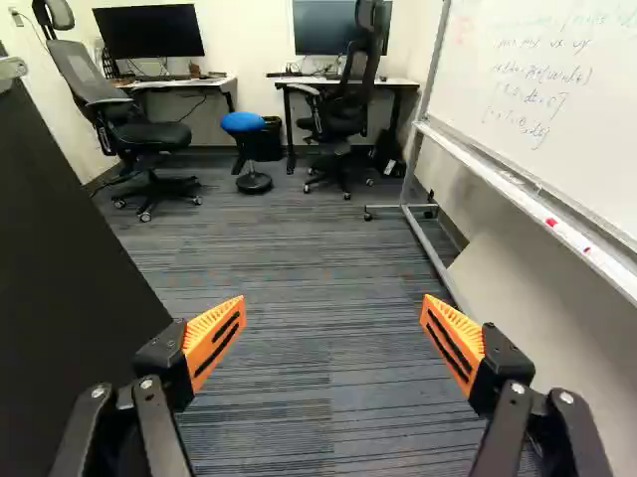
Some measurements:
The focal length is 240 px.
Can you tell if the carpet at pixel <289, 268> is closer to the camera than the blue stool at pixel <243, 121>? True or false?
True.

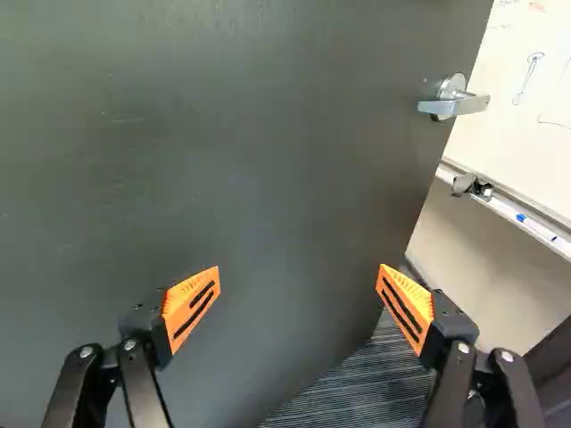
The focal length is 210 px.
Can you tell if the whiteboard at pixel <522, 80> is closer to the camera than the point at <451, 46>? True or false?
False.

